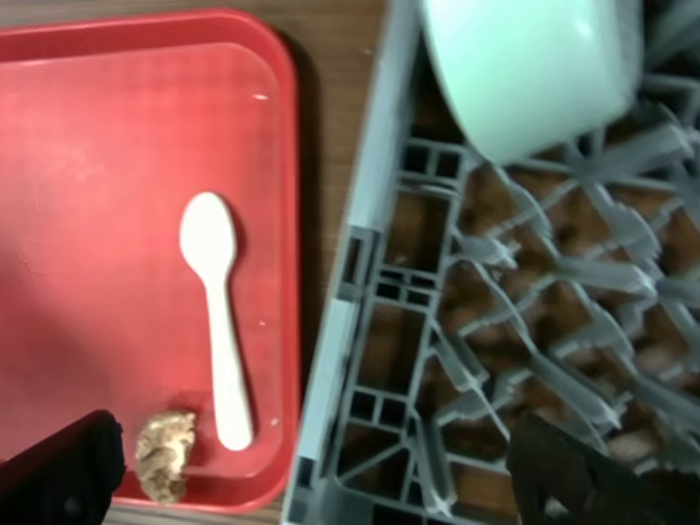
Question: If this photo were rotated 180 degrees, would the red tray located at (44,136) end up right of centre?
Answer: yes

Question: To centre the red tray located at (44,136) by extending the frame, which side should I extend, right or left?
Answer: left

